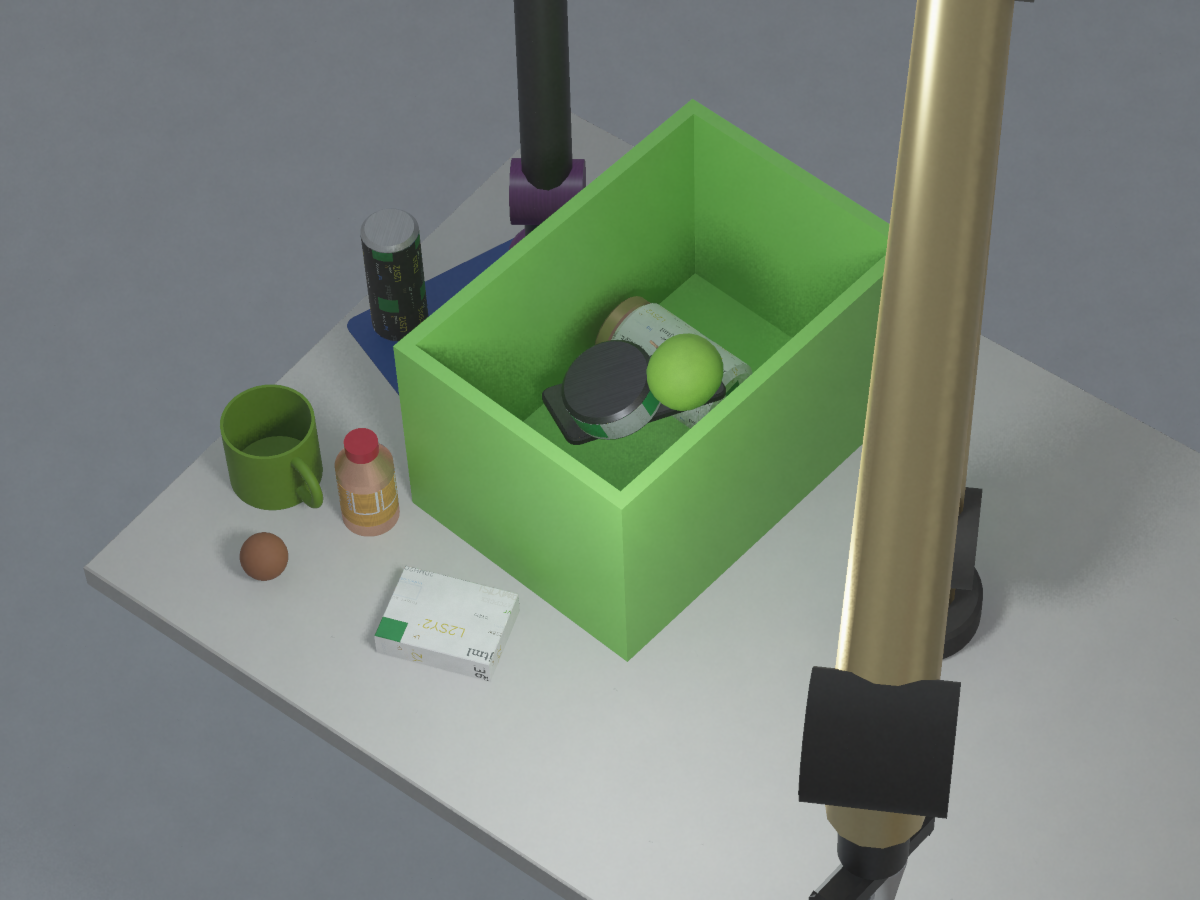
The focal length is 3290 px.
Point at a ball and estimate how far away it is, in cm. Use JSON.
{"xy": [264, 556], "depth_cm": 286.8}
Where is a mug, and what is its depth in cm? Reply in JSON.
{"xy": [272, 448], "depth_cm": 298.4}
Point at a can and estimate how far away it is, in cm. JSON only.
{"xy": [610, 390], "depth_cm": 283.1}
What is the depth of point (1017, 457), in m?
2.959
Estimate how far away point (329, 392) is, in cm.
302.8
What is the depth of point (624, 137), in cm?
412.4
